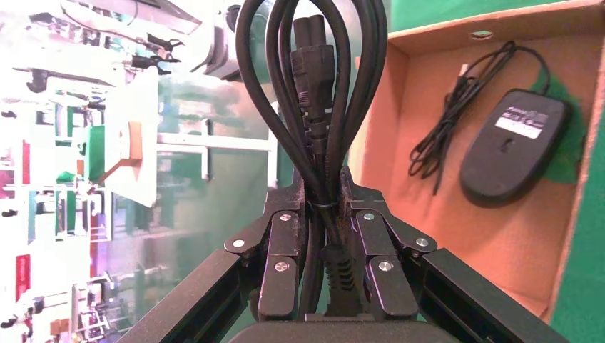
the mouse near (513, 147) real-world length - 11 centimeters
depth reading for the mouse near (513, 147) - 26 centimeters
